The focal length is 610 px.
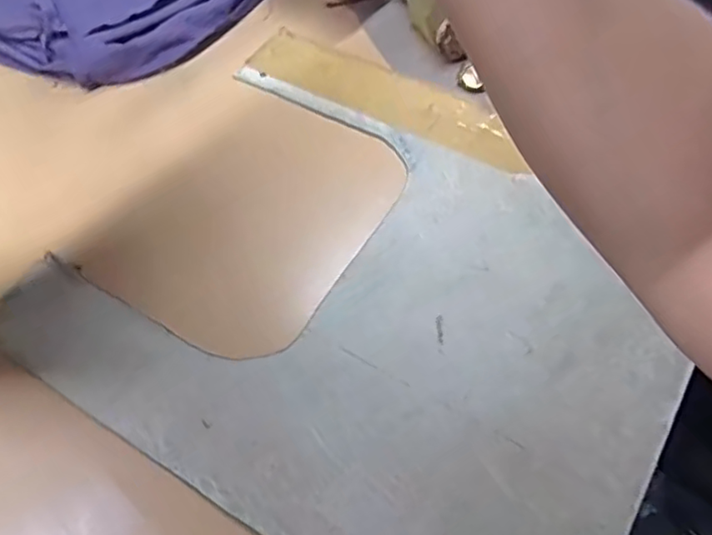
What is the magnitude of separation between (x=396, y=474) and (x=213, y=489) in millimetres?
135

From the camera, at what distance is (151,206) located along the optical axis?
589 mm

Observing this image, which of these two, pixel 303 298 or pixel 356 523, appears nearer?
pixel 356 523

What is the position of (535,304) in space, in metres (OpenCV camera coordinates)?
(0.147, 0.031, 0.511)

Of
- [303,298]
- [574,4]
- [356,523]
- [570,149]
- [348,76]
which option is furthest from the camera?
[348,76]

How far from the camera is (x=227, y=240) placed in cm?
55.9

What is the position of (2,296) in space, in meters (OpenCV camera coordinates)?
(-0.317, 0.026, 0.525)

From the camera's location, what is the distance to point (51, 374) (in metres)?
0.481

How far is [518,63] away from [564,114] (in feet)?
0.095

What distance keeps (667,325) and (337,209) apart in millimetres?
347

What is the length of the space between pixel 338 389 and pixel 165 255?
8.18 inches

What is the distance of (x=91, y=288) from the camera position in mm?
525

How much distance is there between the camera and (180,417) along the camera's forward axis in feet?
1.515

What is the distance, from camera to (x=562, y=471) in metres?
0.436

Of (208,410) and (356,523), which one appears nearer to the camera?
(356,523)

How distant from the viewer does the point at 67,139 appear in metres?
0.640

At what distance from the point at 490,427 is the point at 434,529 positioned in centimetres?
8.6

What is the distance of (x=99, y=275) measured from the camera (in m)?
0.535

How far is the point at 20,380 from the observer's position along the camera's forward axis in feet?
1.575

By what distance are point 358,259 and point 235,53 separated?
31.3 centimetres

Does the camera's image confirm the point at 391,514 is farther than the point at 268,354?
No

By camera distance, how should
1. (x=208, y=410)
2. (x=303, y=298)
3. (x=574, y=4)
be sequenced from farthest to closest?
(x=303, y=298) → (x=208, y=410) → (x=574, y=4)

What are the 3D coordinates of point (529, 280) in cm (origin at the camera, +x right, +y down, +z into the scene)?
(14.5, 1.2, 52.1)
